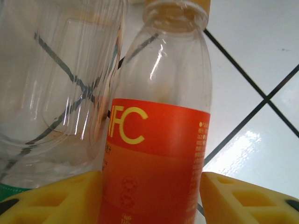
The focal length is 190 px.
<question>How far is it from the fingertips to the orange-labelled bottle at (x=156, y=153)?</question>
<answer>Around 2.2 centimetres.</answer>
